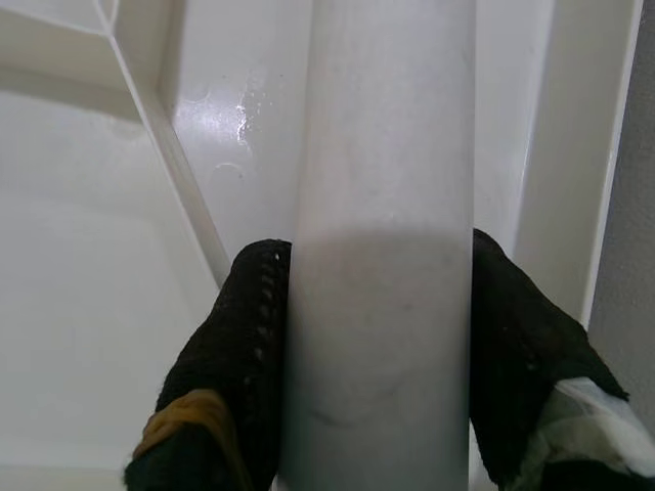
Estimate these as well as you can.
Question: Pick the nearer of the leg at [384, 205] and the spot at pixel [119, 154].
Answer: leg at [384, 205]

